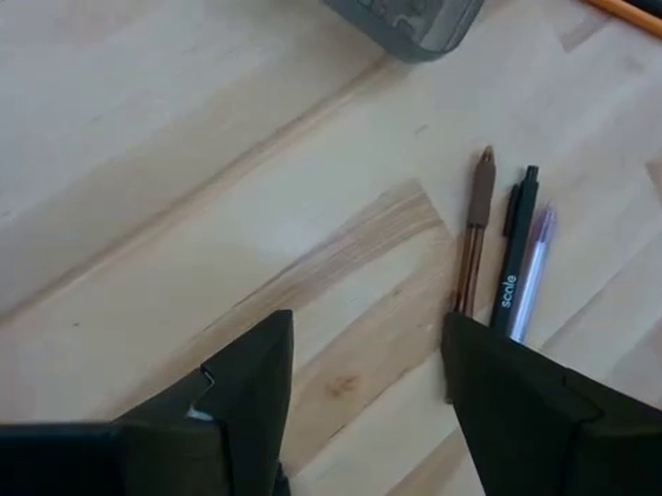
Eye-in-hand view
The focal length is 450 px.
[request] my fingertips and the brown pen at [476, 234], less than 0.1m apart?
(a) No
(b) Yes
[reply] a
